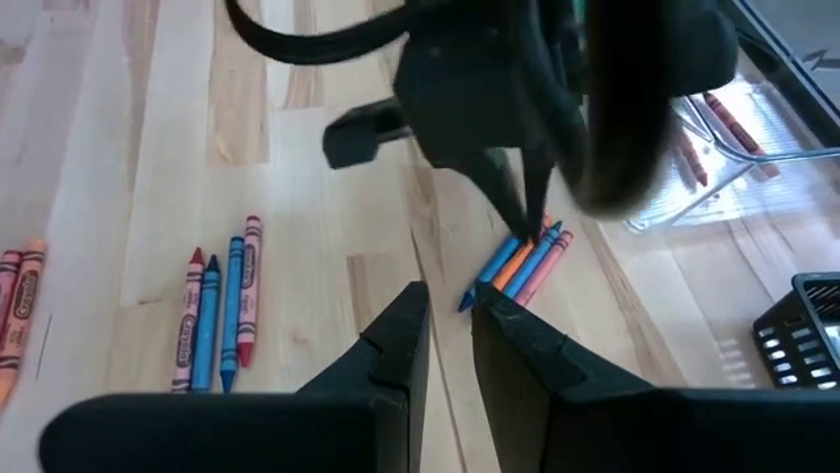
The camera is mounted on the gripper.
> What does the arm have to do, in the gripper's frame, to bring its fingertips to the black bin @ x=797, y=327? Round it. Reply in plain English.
It needs 20 centimeters to the right, 7 centimeters down and 10 centimeters forward.
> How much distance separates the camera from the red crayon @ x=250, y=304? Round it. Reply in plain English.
24 centimeters from the camera.
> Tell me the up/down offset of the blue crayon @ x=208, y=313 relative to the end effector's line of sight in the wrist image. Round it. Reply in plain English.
Approximately 7 centimeters down.
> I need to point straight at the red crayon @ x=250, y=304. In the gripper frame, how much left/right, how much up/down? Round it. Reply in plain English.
The in-plane displacement from the gripper axis to the red crayon @ x=250, y=304 amounts to 11 centimeters to the left and 7 centimeters down.
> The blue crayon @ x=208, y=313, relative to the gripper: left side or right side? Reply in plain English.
Confirmed: left.
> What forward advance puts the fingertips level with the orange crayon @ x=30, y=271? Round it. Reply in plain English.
About 12 centimeters.
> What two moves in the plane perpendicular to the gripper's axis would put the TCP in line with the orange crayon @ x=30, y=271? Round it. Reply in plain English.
The in-plane displacement from the gripper axis to the orange crayon @ x=30, y=271 amounts to 23 centimeters to the left and 5 centimeters down.
